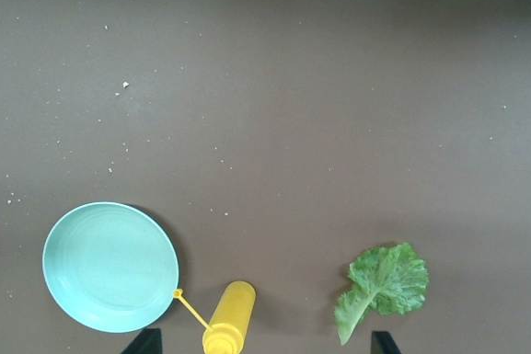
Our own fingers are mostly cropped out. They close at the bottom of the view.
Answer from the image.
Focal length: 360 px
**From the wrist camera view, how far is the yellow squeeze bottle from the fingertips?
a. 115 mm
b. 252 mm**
b.

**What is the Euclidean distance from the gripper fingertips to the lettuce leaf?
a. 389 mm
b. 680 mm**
a.

